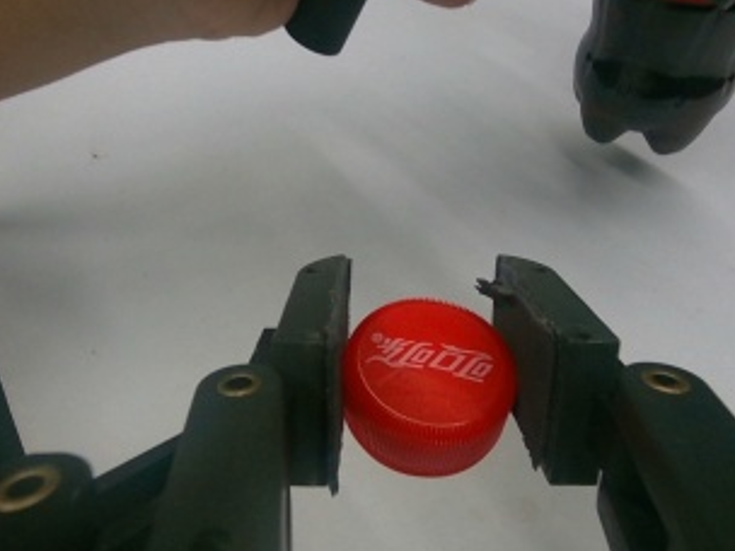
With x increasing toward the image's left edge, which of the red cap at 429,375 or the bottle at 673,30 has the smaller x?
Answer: the bottle
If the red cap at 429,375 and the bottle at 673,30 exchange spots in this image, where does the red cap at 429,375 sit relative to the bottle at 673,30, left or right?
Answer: right
